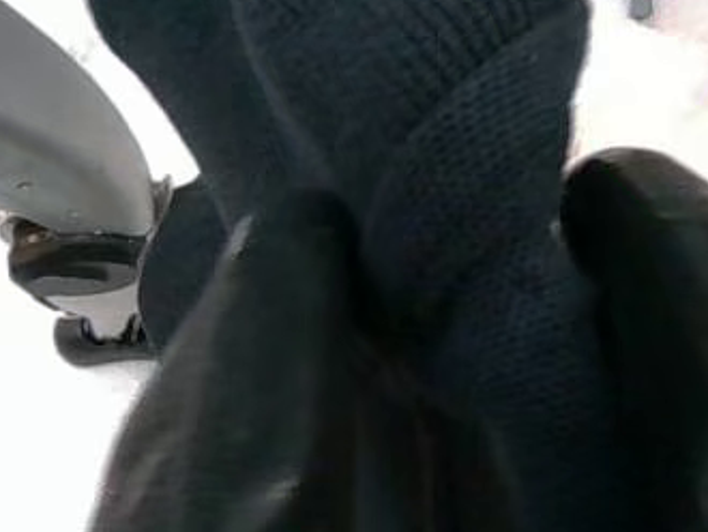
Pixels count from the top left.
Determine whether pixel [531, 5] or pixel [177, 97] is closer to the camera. pixel [531, 5]
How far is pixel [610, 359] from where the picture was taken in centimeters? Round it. 8
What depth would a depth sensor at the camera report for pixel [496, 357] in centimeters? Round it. 7
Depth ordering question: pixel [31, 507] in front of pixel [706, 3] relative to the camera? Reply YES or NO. YES
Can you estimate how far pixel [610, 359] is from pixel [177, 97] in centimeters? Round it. 6
